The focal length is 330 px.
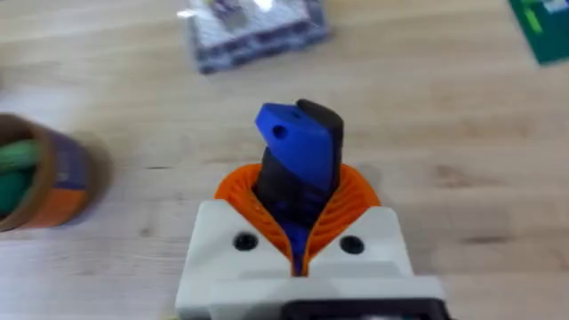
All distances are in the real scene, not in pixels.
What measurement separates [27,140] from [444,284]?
516mm

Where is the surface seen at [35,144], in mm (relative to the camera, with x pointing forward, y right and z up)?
(393, -307, 13)

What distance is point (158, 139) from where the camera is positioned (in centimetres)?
44.6

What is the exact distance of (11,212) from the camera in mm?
378

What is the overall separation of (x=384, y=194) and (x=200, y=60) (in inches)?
11.46

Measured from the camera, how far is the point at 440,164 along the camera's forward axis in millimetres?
381

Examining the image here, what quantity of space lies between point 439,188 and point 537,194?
102 millimetres

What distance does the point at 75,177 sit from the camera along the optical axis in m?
0.398

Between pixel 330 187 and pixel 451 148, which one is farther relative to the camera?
pixel 451 148

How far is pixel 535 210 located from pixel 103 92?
0.577 meters

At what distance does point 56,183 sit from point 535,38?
59.5 cm

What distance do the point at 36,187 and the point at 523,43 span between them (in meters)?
0.589

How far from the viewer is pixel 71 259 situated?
0.420m

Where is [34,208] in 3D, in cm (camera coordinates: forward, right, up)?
(35.4, -27.7, -5.8)

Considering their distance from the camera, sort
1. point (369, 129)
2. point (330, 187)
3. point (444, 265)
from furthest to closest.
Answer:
point (369, 129)
point (444, 265)
point (330, 187)

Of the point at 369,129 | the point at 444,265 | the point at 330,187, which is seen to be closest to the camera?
the point at 330,187

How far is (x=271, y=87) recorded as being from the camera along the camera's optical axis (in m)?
0.439

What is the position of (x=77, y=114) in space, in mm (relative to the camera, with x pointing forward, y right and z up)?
(476, -309, 61)

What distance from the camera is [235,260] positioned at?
11.3cm

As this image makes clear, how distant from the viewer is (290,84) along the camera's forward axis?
43.6cm

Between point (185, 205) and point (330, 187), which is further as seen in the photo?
point (185, 205)

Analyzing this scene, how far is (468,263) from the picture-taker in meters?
0.350

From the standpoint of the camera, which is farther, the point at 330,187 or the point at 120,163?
the point at 120,163
